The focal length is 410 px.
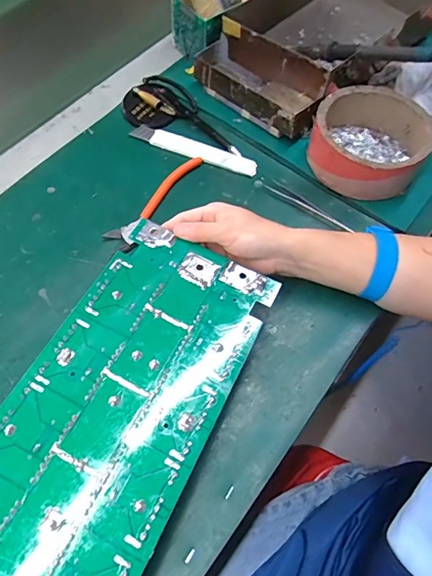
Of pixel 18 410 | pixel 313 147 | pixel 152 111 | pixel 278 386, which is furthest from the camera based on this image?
pixel 152 111

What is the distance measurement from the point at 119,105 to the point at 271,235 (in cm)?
28.6

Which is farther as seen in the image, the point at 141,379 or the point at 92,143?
the point at 92,143

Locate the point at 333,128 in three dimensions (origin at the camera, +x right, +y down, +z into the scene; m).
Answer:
(0.142, -0.194, 0.503)

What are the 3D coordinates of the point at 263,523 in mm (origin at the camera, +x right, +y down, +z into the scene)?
(53, 268, 470)

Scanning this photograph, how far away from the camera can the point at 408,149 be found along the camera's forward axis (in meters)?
0.475

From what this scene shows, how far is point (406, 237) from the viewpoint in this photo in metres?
0.379

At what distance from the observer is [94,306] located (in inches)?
12.98

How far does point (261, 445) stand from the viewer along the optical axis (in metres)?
0.341

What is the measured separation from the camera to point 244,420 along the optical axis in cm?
34.9

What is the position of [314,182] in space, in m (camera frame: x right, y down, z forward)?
(0.111, -0.119, 0.464)

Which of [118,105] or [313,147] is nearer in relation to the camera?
[313,147]

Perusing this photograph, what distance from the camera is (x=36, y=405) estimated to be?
0.292 meters

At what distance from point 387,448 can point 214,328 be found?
3.075 feet

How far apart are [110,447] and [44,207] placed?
277mm

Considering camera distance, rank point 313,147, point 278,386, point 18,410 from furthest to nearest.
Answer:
point 313,147
point 278,386
point 18,410

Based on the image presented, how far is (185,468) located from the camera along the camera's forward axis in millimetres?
283

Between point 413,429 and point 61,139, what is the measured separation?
42.12 inches

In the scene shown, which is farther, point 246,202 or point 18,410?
point 246,202

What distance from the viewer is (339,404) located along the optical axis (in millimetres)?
1094

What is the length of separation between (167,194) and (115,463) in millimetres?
282

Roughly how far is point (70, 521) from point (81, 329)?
0.131m

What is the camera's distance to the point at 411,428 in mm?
1087
